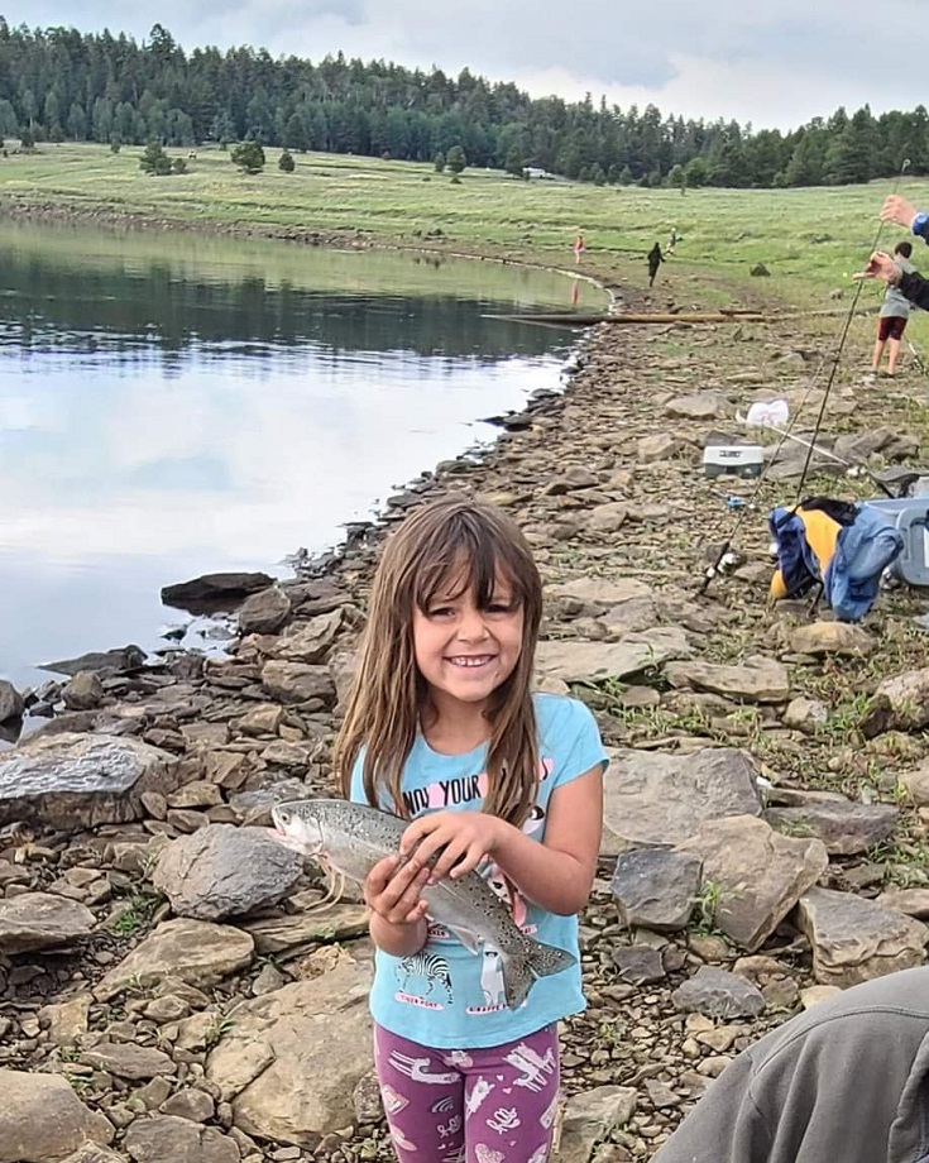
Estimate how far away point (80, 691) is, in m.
8.930
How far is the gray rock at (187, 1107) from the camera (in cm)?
380.1
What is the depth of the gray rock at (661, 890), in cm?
466.0
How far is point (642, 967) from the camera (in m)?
4.395
